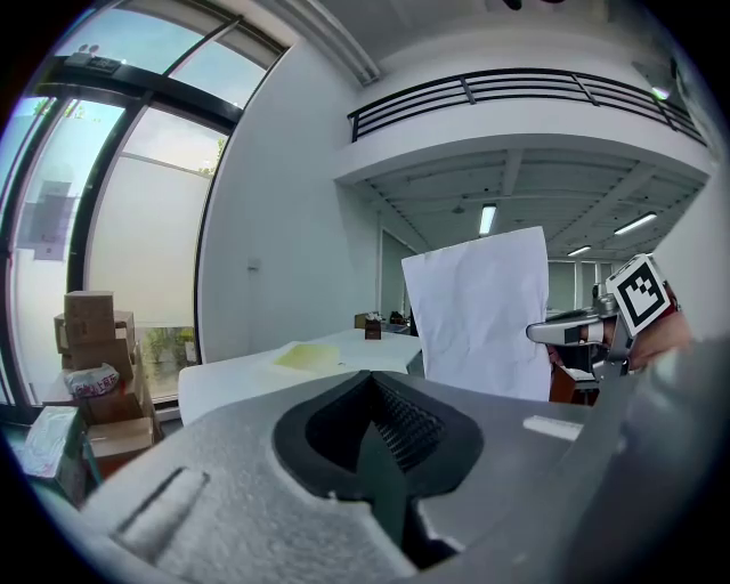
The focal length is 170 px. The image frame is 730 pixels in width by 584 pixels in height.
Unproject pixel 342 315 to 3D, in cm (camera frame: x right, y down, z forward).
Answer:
(-29.4, 32.9, 207.9)

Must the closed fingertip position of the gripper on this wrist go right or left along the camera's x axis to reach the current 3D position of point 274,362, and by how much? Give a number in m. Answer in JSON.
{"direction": "left", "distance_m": 0.330}

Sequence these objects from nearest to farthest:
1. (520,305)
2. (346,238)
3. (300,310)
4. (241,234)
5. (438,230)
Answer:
(520,305) < (241,234) < (300,310) < (346,238) < (438,230)

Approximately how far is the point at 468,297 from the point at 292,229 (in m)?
1.564

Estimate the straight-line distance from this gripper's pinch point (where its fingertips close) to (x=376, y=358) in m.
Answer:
0.692

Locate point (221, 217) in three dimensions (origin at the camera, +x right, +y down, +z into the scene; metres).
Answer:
(-0.995, -0.491, 0.928)

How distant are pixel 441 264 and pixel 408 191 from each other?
8.832 ft

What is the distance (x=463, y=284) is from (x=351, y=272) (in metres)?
2.029

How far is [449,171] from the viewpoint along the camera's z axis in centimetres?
183.4

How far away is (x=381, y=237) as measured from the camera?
2.820m

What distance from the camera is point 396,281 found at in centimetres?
387.9

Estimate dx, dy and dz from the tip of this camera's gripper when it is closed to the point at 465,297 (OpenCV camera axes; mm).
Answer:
(133, -41, 115)

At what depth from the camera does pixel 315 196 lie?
1.638m

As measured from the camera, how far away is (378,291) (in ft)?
9.105

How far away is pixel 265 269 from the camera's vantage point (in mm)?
1252

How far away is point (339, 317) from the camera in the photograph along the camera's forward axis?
2024mm

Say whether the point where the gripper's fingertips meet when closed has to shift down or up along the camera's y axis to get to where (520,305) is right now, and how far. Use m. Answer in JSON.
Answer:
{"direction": "up", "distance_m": 0.031}

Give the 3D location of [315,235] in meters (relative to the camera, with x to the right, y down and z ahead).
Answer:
(-0.524, -0.542, 1.676)

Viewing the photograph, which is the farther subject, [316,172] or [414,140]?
[316,172]

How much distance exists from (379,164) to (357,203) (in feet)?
2.451

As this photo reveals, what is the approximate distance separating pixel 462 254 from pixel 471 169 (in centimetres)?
236.9

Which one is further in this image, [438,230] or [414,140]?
[438,230]

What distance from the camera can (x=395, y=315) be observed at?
368.9 centimetres

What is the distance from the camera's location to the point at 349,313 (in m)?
2.199

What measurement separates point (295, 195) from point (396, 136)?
1.182 metres

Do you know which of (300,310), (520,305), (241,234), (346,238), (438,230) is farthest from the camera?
(438,230)
